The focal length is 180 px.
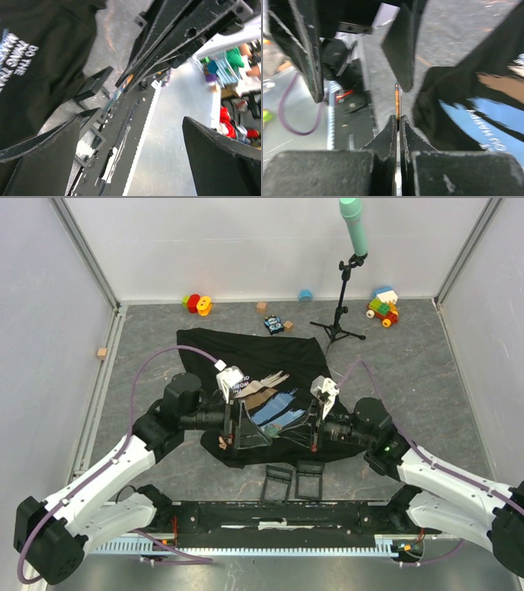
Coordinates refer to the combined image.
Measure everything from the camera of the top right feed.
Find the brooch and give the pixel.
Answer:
(397, 100)

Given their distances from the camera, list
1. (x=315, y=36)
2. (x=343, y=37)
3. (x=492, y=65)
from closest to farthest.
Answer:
(x=315, y=36), (x=492, y=65), (x=343, y=37)

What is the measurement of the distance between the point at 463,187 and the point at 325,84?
1.953ft

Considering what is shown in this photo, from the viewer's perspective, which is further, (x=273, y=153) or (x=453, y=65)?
(x=273, y=153)

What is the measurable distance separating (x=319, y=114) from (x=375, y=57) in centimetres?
23.5

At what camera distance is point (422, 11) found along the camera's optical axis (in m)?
0.183

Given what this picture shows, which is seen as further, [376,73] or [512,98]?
[376,73]

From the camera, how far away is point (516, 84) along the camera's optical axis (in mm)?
305

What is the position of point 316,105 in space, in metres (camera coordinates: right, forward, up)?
(-0.231, 0.537, -0.023)

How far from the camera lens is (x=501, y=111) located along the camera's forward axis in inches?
11.65

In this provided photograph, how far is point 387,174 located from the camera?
49 mm

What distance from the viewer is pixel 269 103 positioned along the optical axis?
662 mm

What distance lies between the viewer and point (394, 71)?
20.5 cm

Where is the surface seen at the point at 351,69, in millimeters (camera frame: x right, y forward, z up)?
(-116, 491, 79)

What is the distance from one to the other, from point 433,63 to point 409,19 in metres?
0.271

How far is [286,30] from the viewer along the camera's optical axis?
0.141 meters

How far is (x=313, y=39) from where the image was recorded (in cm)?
12.3
